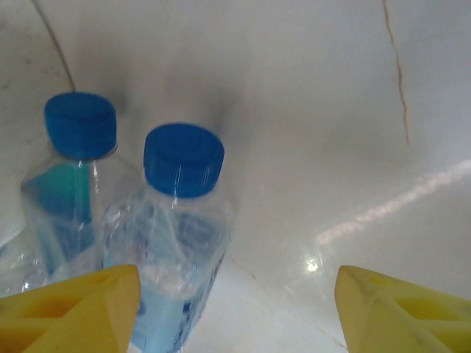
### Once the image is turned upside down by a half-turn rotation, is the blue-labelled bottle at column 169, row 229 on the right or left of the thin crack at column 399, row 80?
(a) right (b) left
(a)

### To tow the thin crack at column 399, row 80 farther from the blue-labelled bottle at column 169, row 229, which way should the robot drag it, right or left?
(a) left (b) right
(b)

